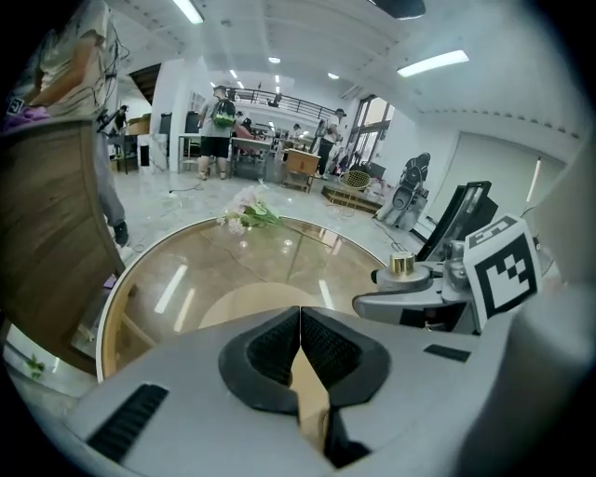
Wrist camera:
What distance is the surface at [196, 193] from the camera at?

1.47 m, roughly.

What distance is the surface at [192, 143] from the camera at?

2.09 m, roughly.

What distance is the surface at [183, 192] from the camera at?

1.42 m, roughly.

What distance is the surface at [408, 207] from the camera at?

2.34 m, roughly.

